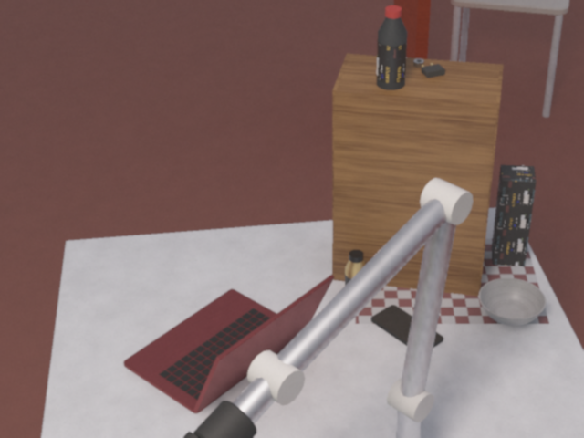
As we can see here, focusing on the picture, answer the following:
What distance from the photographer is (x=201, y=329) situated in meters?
2.098

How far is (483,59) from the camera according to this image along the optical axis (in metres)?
4.553

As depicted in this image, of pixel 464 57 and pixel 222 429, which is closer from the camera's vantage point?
pixel 222 429

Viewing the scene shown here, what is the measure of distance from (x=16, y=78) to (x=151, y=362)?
9.142 feet

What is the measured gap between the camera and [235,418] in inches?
52.28

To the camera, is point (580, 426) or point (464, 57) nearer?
point (580, 426)

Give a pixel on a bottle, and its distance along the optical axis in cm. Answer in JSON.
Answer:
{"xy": [391, 51], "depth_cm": 194.0}

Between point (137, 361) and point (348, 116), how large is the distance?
0.630 m

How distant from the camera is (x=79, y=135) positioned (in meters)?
4.064

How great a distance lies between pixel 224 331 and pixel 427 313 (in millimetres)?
610

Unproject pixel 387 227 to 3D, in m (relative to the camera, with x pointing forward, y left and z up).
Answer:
(2.139, -0.197, -0.018)

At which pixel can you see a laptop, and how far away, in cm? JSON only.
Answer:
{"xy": [213, 333], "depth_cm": 208.8}

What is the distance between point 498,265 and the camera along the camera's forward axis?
7.469 ft

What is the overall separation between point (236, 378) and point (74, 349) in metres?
0.357

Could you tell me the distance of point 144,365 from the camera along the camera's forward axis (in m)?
2.014

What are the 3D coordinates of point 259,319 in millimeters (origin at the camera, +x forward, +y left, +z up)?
(2121, 66, -206)

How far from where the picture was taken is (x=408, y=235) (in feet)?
4.837

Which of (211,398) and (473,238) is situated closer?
(211,398)

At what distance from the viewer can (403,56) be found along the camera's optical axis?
195.6 centimetres
